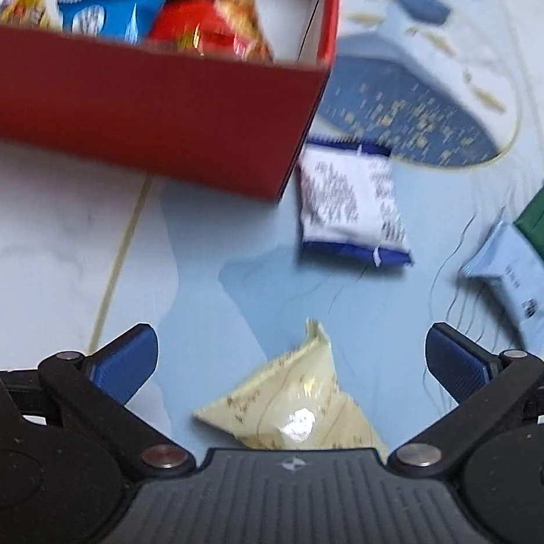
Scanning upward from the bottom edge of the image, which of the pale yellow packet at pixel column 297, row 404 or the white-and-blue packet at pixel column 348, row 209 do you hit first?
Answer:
the pale yellow packet
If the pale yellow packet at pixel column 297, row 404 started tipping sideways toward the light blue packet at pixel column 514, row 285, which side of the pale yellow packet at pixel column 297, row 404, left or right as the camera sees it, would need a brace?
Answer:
right
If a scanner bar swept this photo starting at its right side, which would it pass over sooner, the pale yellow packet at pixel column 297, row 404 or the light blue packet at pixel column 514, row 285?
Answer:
the light blue packet
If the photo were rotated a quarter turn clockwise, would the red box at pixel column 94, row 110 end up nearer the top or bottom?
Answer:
top
